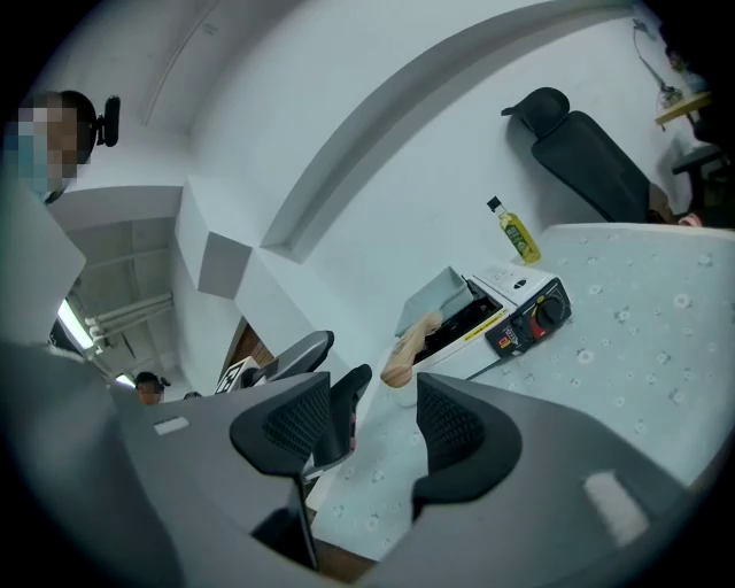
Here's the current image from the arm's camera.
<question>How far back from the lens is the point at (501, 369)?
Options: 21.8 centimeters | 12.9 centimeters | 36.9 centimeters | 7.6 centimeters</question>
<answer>21.8 centimeters</answer>
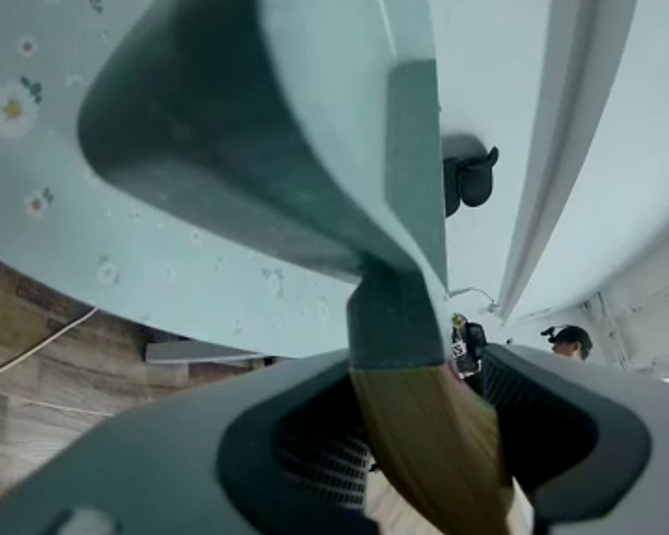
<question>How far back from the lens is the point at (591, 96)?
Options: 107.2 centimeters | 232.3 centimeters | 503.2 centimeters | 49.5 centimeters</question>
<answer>49.5 centimeters</answer>
